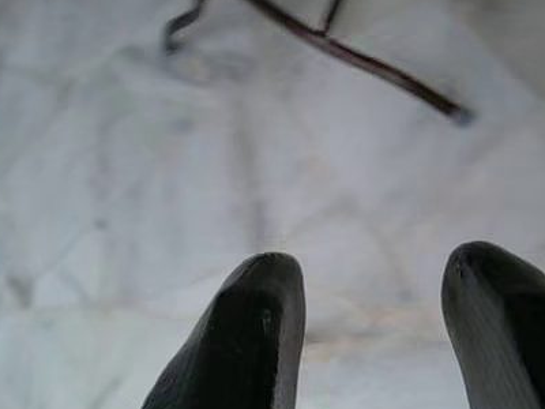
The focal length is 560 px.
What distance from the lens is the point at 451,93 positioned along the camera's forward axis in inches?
32.59

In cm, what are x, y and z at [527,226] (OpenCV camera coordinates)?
(35.5, 3.1, 73.2)

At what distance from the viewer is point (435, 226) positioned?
2.556 feet

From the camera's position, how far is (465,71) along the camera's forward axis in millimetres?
827

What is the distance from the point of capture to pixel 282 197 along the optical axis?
3.054 ft

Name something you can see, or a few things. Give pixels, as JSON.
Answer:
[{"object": "pale floor", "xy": [59, 177]}]

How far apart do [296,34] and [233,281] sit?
29.40 inches

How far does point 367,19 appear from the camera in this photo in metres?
0.945

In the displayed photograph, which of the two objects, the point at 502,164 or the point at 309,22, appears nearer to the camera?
the point at 502,164

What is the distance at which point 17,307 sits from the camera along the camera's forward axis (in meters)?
1.239

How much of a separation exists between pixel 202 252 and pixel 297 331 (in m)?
0.911

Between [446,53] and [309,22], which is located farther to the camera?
[309,22]

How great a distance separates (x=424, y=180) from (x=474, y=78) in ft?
0.578

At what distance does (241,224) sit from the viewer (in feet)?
3.153

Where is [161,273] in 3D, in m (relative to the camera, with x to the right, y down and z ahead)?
(-0.201, 0.128, 1.033)

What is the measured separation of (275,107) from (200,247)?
0.283 metres

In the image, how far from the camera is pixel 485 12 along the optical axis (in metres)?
0.837
